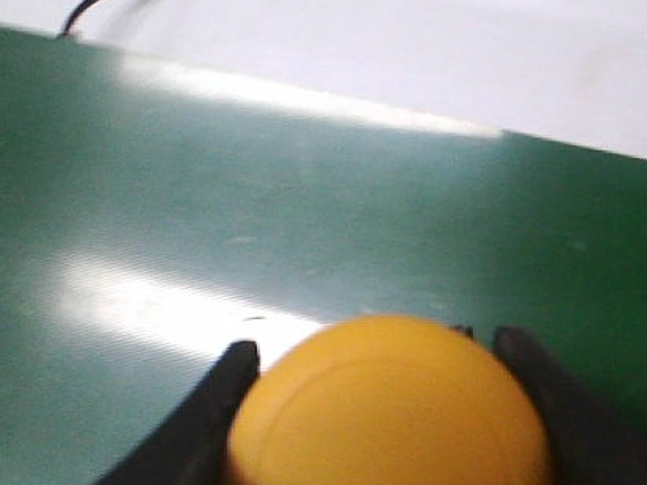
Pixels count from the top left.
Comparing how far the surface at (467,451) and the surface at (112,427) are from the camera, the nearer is the surface at (467,451).
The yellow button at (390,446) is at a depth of 86 mm.
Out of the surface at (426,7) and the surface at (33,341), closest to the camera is the surface at (33,341).
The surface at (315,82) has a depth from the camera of 302 mm.
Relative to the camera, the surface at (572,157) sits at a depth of 211 mm.
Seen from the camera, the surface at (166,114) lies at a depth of 234 mm.
